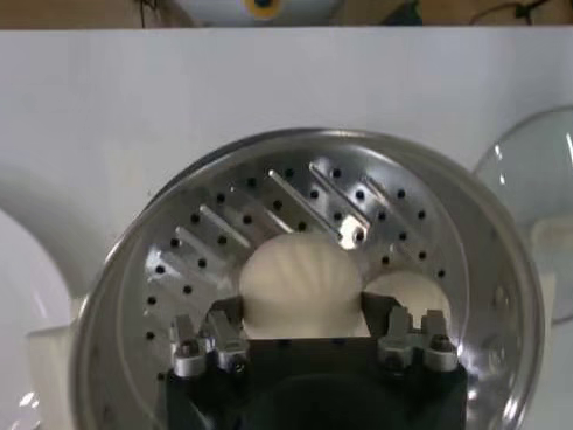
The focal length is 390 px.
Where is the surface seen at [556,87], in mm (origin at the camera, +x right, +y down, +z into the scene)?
(328, -155, 458)

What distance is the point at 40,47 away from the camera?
1.215ft

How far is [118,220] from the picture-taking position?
16.32 inches

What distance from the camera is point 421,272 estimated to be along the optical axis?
309 millimetres

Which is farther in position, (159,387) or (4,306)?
(4,306)

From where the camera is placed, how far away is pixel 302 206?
0.28 m

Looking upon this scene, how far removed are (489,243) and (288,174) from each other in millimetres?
150

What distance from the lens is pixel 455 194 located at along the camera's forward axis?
255mm

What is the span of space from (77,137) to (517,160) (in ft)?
1.65

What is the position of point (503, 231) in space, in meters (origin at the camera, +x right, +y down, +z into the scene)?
(0.137, 0.011, 0.237)

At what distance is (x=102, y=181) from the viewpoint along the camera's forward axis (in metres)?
0.40

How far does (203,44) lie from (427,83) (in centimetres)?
24.9

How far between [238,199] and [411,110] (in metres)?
0.26

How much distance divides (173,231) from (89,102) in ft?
0.67

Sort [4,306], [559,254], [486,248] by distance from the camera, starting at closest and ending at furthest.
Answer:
[486,248]
[4,306]
[559,254]

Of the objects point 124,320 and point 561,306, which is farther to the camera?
point 561,306

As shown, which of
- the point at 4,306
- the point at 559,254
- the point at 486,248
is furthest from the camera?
the point at 559,254

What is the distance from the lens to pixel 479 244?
28.3 cm

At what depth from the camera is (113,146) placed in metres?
0.40

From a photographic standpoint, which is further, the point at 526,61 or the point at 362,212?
the point at 526,61

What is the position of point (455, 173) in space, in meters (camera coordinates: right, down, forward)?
(0.100, -0.024, 0.224)

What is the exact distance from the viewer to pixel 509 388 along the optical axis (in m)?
0.27
